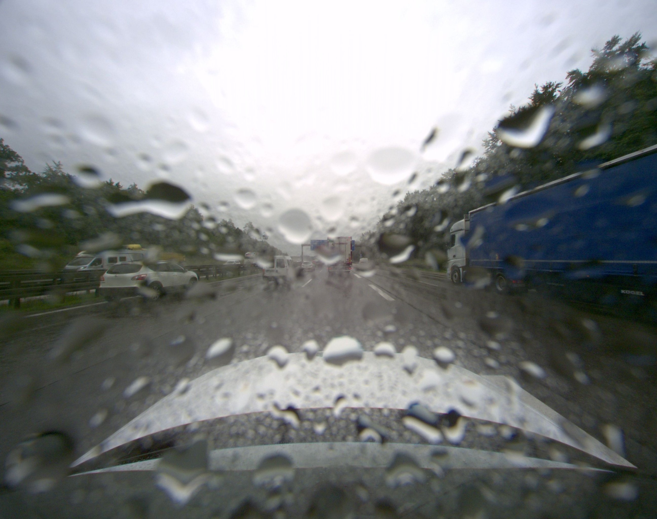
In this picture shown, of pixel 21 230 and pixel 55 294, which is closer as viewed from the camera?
pixel 55 294

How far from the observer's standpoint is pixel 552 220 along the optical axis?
7827 mm

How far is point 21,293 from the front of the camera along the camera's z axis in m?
8.00

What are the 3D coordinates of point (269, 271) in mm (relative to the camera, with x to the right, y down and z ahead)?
(-4064, 851, 15603)

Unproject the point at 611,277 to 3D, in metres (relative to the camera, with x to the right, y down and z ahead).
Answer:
(7.10, 0.49, 6.26)

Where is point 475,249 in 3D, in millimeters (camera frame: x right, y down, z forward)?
(7356, -411, 12741)

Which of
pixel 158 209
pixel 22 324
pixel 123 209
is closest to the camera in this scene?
pixel 22 324

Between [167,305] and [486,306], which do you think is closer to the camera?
[486,306]

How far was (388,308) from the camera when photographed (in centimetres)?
765

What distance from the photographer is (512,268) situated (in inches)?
380

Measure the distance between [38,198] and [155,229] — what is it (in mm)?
23428

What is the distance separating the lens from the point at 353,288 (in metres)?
25.8

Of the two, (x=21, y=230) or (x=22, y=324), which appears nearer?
(x=22, y=324)

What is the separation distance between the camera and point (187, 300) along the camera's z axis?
38.4 ft

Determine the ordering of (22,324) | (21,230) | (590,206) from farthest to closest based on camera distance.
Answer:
(21,230)
(22,324)
(590,206)

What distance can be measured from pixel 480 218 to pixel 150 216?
251ft

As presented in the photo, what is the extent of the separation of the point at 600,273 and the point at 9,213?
65253 mm

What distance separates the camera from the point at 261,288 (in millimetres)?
15421

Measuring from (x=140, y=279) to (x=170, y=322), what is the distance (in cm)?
239

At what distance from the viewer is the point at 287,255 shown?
1570 cm

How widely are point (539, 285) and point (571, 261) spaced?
2.15 meters

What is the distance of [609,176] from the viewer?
20.5 ft

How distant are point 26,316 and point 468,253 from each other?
1716cm
